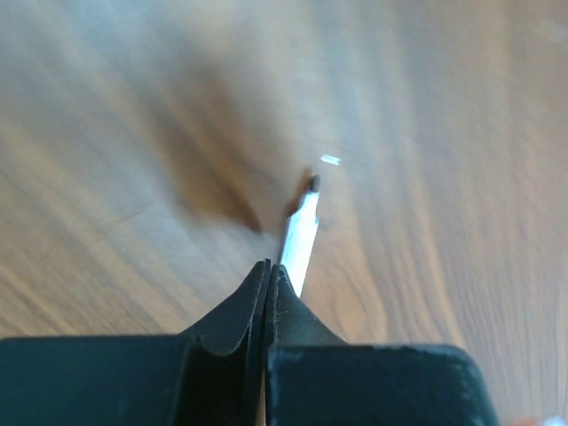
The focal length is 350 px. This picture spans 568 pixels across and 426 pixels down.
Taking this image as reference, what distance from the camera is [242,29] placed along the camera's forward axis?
4.80 inches

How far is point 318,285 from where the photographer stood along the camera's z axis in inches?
7.25

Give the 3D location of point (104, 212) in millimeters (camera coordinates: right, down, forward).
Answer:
(-79, -1, 146)

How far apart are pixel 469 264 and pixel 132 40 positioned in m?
0.20

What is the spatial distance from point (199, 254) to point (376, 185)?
89 mm

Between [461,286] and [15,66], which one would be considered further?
[461,286]

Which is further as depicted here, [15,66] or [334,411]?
[15,66]

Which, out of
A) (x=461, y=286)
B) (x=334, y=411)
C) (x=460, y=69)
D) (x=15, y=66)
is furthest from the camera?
(x=461, y=286)

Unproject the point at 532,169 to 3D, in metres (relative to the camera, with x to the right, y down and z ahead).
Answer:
(0.121, -0.023, 0.170)

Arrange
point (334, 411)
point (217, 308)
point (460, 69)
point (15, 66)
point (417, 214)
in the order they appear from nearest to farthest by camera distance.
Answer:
1. point (334, 411)
2. point (217, 308)
3. point (15, 66)
4. point (460, 69)
5. point (417, 214)

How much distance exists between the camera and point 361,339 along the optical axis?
0.690ft

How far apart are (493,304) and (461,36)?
16.1 cm

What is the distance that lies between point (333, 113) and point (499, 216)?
11.0 centimetres

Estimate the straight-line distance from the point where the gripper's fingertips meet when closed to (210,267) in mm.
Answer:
36

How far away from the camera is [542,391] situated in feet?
0.91

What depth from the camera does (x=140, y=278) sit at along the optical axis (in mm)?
165

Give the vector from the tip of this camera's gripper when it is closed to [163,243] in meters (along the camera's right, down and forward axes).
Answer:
(-0.049, -0.012, 0.010)

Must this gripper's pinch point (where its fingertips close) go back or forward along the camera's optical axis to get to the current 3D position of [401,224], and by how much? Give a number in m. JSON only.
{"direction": "forward", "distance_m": 0.025}

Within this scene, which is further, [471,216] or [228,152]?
[471,216]

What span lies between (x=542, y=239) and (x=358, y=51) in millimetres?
153

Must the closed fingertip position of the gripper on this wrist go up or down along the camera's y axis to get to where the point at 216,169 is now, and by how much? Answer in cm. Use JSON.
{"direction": "up", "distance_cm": 4.4}

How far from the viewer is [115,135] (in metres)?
0.13

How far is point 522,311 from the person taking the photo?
22.3cm

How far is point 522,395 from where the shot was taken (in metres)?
0.27

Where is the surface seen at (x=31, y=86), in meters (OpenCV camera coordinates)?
(-0.091, -0.045, 0.120)

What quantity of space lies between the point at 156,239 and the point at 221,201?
0.04m

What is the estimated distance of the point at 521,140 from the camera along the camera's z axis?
16.2 centimetres
